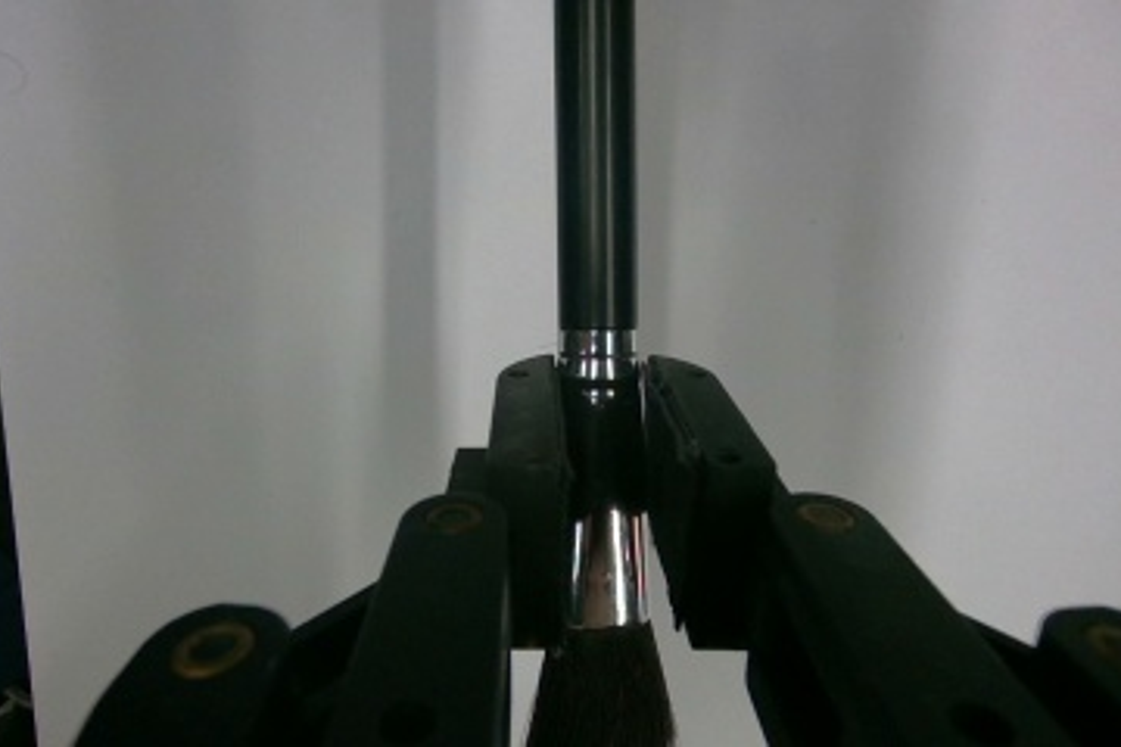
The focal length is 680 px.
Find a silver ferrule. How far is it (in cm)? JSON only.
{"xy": [605, 564], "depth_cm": 9.2}
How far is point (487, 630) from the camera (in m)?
0.06
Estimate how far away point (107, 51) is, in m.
0.15
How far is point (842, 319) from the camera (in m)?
0.17
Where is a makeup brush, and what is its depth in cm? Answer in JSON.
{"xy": [602, 695], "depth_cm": 8.7}
